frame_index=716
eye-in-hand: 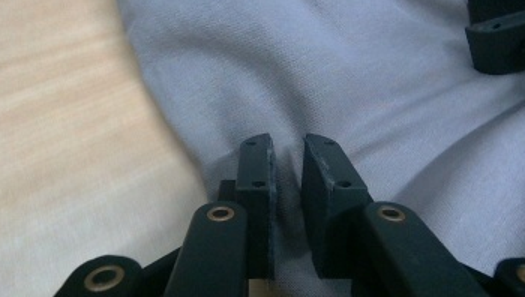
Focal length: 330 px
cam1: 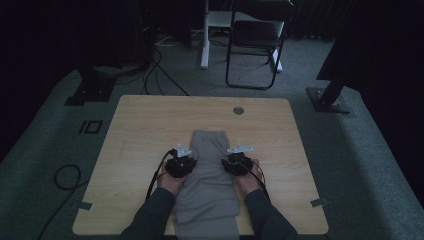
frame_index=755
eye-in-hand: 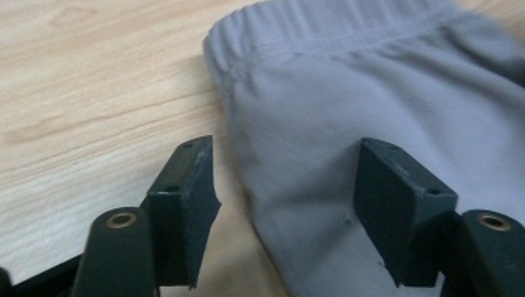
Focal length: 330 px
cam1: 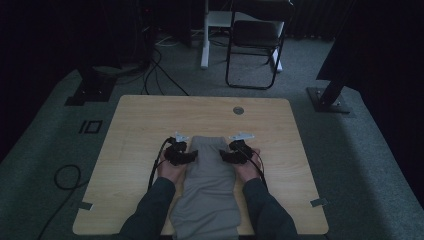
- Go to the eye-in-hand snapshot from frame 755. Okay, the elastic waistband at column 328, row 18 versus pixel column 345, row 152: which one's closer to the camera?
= pixel column 345, row 152
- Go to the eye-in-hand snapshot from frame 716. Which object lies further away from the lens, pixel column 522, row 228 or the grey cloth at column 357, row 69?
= grey cloth at column 357, row 69
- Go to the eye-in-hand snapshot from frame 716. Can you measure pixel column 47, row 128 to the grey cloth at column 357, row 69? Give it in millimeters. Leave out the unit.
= 117
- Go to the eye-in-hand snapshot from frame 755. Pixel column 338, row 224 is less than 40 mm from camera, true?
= No
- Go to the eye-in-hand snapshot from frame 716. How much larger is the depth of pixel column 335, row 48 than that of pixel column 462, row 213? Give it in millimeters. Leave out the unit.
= 29
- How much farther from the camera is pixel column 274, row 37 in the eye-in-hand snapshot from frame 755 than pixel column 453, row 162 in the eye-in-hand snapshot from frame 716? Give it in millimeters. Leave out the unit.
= 36
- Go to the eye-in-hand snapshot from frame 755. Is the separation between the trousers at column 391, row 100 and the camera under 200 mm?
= Yes
